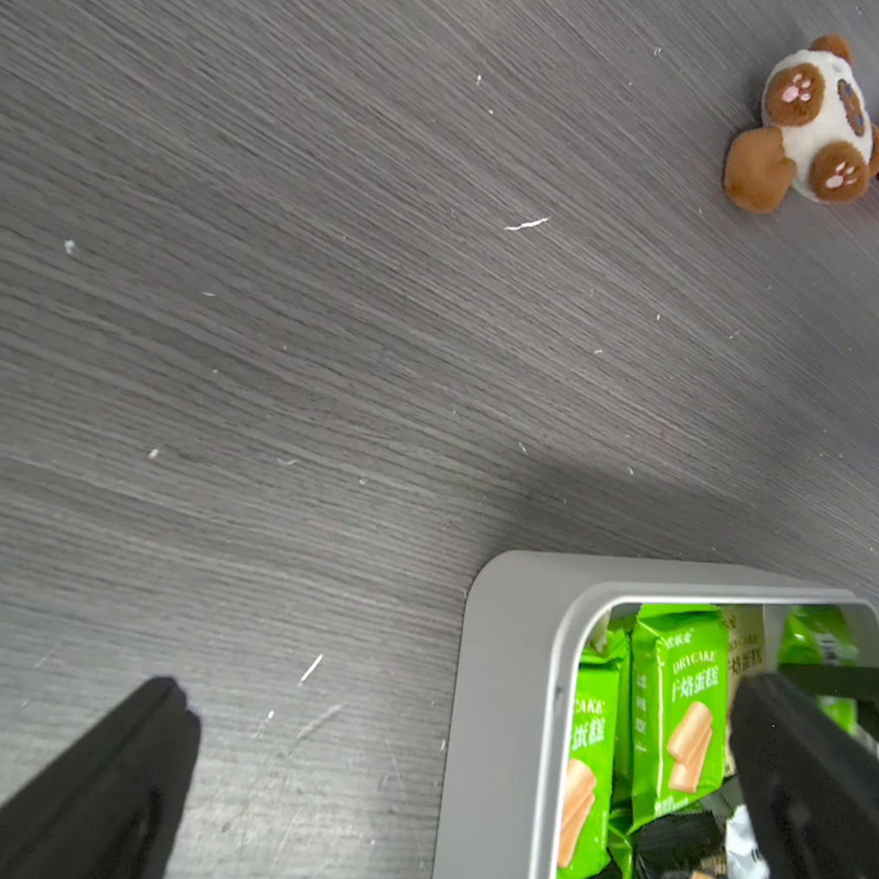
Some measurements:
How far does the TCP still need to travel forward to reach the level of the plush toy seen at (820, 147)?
10.3 in

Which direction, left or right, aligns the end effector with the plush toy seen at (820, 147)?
right

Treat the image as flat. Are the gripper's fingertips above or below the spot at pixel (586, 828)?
above

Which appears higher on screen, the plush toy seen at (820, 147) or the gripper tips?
the plush toy seen at (820, 147)

